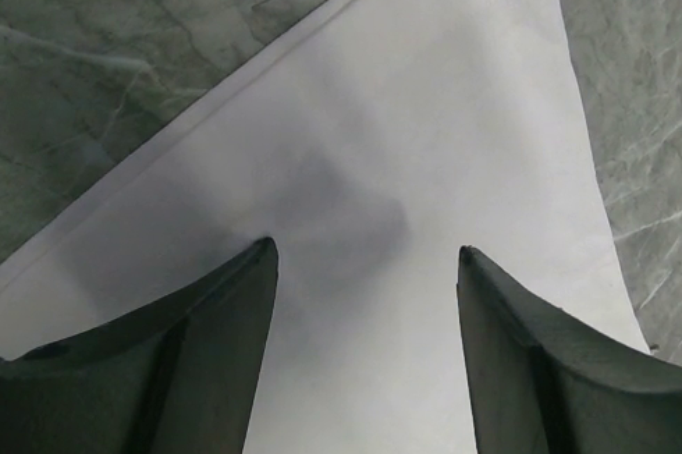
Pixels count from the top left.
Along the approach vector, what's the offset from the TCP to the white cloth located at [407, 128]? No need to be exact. 0.04 m.
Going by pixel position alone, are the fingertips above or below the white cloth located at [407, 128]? Below.
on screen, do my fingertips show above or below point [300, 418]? Above.
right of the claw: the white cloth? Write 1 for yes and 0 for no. 1
